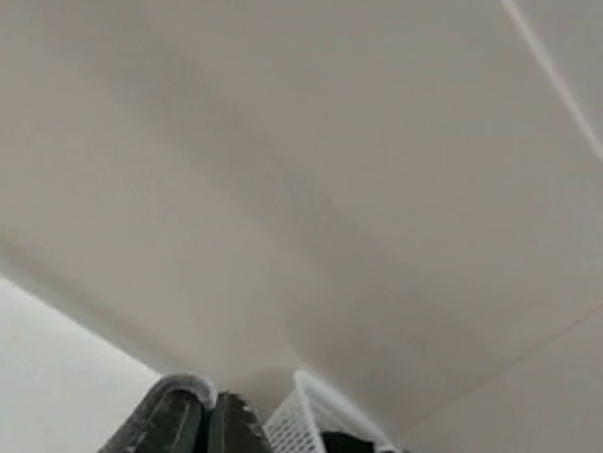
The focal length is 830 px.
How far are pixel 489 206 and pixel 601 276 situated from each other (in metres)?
0.219

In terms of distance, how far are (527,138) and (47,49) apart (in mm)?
495

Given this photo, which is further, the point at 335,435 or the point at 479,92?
the point at 335,435

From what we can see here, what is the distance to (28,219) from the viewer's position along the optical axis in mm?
821

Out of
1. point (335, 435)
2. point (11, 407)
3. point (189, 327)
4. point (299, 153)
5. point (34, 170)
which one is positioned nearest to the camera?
point (11, 407)

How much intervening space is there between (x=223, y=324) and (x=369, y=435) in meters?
0.301

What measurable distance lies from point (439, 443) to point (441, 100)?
0.522m

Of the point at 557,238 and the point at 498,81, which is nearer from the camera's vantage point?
the point at 498,81

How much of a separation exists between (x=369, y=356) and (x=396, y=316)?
7.6cm

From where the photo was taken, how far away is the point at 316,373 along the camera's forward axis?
42.22 inches

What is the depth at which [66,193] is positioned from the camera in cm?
81.1

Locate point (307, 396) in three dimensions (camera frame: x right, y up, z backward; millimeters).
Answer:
(8, -217, -1038)

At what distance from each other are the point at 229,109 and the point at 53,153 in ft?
0.564

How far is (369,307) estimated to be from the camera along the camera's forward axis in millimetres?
1013

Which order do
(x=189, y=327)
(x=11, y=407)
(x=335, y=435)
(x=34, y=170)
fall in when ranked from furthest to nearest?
(x=335, y=435), (x=189, y=327), (x=34, y=170), (x=11, y=407)

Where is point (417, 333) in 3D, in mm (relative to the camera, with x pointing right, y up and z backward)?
(148, -138, -1062)

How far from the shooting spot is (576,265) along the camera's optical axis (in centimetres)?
104.2

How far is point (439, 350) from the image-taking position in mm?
1094

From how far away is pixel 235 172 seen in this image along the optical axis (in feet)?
2.762

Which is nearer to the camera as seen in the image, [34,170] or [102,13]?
[102,13]

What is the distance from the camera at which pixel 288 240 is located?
91.5 cm

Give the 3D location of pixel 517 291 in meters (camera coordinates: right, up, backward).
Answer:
(0.267, -0.082, -1.047)

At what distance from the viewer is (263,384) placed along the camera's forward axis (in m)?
1.058
